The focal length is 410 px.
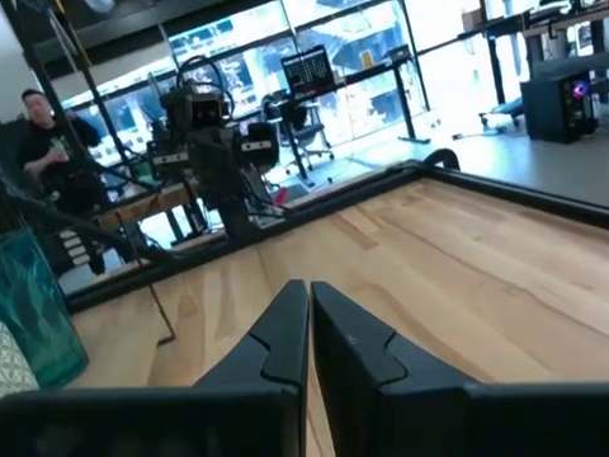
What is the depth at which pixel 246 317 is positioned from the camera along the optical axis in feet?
1.696

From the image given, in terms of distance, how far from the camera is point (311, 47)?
429.2cm

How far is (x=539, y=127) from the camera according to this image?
345.3 centimetres

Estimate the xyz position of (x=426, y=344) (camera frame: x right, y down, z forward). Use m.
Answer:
(0.108, 0.103, 0.374)

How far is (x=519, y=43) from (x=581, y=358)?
4187 millimetres

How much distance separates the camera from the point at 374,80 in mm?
4459

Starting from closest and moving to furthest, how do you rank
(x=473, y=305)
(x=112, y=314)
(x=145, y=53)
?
(x=473, y=305) < (x=112, y=314) < (x=145, y=53)

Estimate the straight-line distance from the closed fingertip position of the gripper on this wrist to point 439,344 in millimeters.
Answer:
296

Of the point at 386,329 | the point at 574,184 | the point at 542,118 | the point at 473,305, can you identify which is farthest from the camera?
the point at 542,118

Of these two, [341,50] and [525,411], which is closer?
[525,411]

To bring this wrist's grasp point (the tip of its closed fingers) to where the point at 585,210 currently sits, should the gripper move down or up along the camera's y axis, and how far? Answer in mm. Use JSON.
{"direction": "up", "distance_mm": 39}

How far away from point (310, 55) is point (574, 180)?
2.645 metres

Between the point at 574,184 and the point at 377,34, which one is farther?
the point at 377,34

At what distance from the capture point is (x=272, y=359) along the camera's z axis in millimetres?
65

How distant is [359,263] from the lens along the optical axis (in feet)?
1.843

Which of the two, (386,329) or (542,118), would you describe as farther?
(542,118)

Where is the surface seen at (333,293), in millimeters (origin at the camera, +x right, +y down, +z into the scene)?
(7, 15, 98)

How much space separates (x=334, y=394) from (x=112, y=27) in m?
4.898

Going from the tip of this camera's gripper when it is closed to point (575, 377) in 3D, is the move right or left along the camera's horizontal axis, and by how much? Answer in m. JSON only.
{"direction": "right", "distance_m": 0.184}

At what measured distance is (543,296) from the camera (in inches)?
15.17

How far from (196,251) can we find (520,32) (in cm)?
389.5

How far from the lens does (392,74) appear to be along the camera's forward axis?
4.483 meters

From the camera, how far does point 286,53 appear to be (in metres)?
4.358

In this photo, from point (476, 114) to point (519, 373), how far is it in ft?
15.476

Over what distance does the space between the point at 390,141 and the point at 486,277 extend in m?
4.448

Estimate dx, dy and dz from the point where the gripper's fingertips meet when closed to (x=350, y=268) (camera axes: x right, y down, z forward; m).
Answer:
(0.057, 0.035, 0.448)

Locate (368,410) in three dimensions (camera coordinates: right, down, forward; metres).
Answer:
(0.010, 0.029, 0.066)
